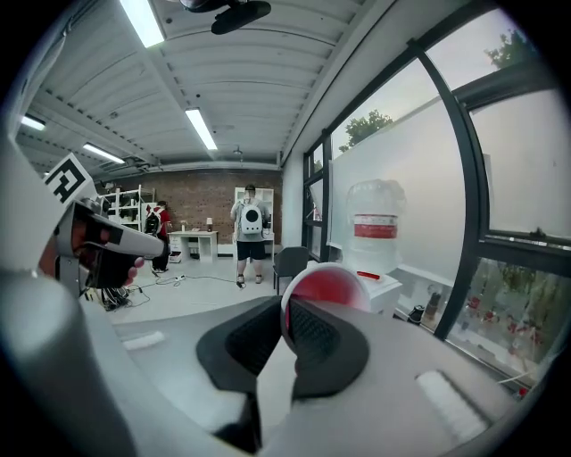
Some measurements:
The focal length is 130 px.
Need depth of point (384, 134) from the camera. ~93 centimetres
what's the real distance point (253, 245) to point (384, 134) ~219 centimetres
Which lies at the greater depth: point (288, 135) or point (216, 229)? point (216, 229)
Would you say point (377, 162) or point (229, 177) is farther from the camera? point (229, 177)
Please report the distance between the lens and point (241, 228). ~203 centimetres
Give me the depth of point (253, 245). ~214 centimetres
